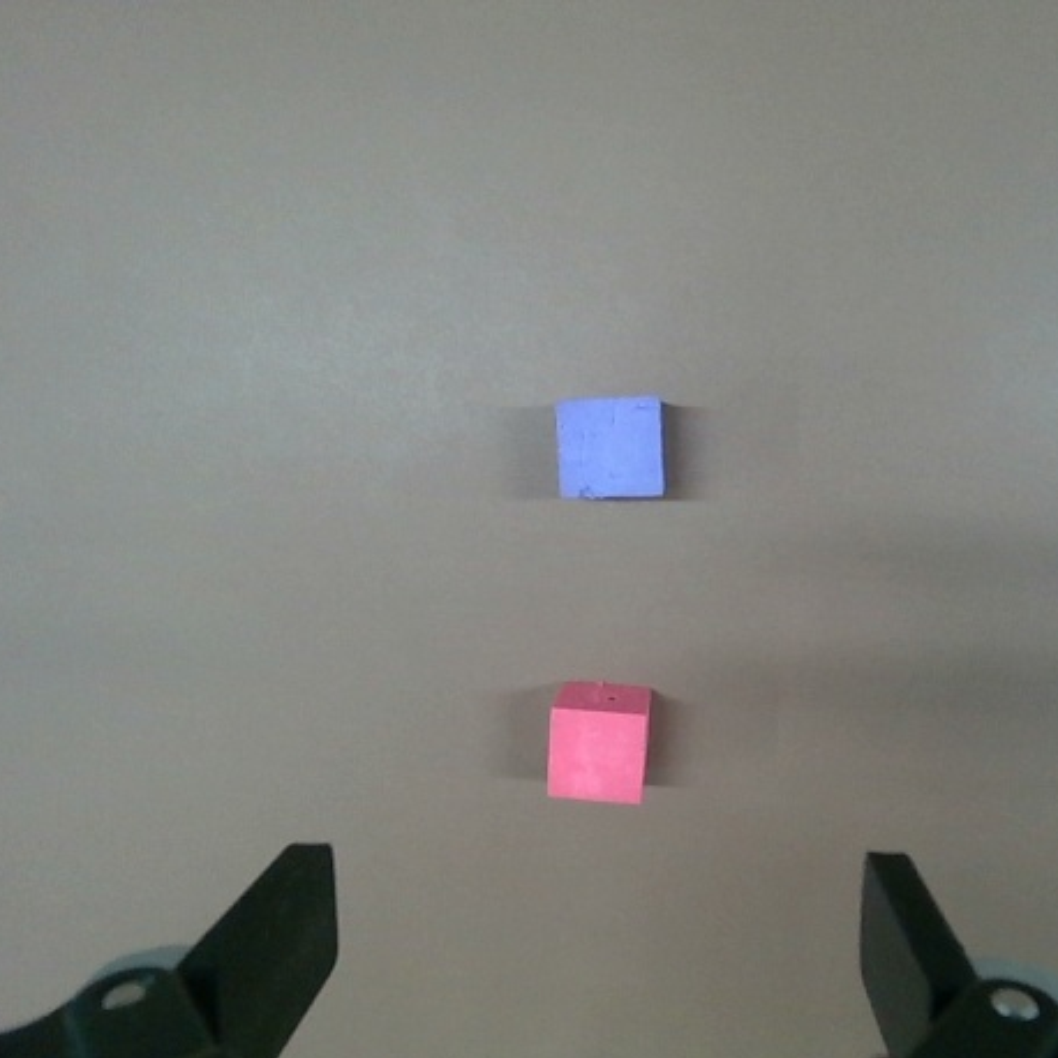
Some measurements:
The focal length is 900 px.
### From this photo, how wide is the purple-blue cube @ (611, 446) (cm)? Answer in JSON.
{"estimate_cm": 6.4}

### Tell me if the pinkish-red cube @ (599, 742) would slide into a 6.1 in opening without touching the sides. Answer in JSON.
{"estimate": true}

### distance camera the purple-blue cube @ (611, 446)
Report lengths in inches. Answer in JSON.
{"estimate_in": 20.9}

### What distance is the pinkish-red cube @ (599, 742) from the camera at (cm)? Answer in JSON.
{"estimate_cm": 55.7}

